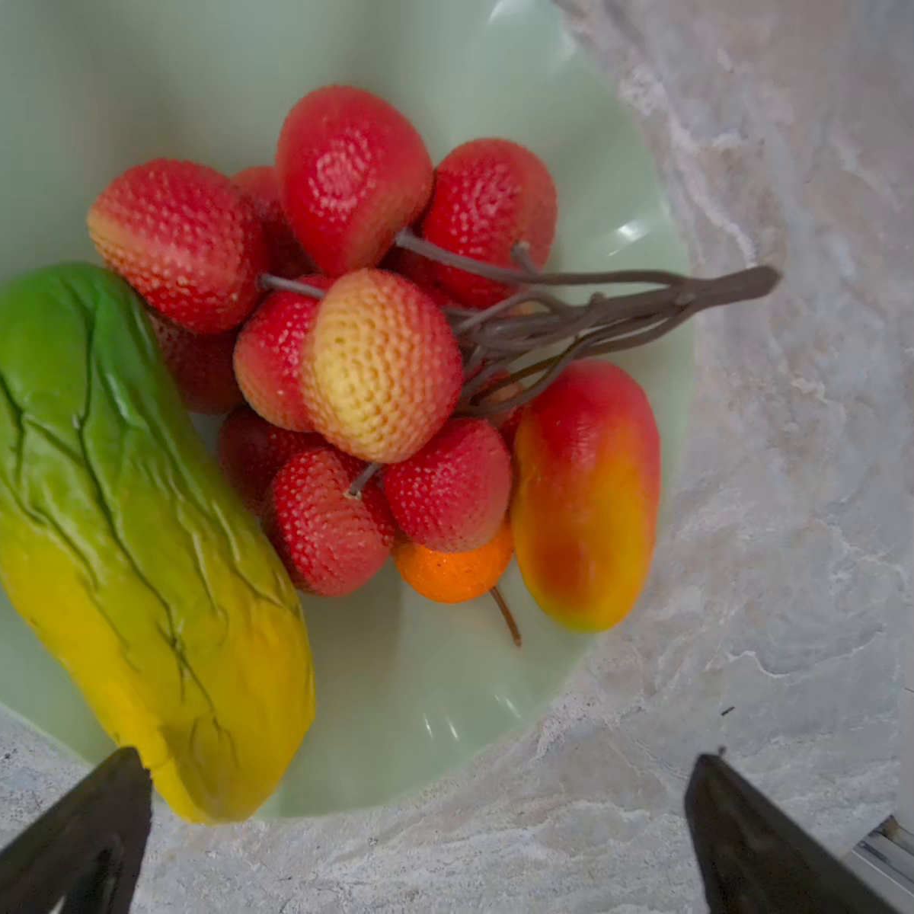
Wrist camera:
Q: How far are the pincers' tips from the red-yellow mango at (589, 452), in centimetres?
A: 9.5cm
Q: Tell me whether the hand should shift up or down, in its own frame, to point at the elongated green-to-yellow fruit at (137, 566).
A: up
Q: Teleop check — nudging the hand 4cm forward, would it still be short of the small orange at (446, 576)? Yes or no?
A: yes
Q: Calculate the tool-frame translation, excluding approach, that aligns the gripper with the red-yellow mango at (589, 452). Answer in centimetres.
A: 5.0cm to the right, then 2.9cm up
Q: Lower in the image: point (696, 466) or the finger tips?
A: the finger tips
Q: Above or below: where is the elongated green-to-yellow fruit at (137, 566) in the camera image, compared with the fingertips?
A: above
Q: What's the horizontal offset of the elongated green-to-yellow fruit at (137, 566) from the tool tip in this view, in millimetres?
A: 57mm to the left
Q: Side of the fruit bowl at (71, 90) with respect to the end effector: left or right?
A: left
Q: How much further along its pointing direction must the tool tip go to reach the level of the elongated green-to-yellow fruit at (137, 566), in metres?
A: 0.027m
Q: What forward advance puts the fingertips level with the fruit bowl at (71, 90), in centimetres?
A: 7.7cm
